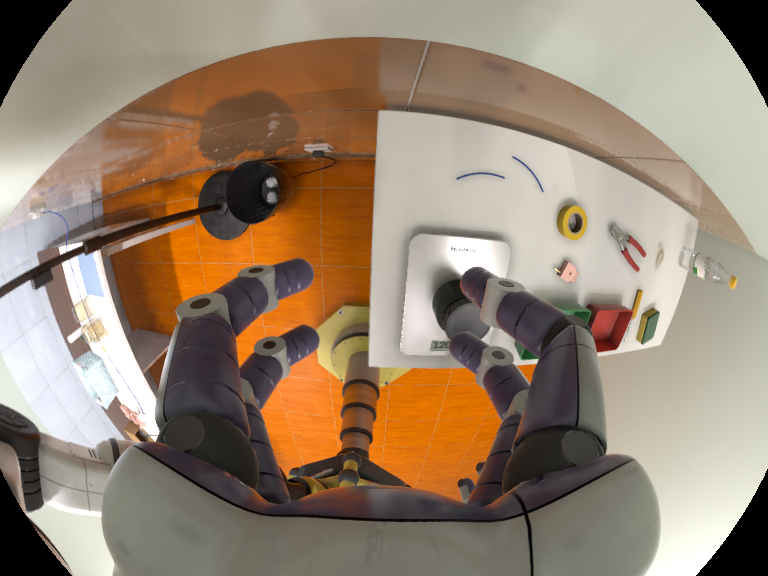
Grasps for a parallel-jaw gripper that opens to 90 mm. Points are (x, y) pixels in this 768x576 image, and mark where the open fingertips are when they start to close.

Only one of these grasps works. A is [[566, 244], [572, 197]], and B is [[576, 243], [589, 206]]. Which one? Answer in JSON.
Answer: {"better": "A", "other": "slips"}

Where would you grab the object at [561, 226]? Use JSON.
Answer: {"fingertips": [[565, 243], [574, 199]]}

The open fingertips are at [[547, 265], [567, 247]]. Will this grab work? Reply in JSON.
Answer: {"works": false, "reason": "misses"}

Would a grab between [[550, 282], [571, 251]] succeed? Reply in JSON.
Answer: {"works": true}

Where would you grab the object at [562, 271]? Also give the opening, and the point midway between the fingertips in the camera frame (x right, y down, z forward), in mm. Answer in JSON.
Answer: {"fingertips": [[556, 282], [571, 258]], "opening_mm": 55, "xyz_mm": [340, -33, 399]}

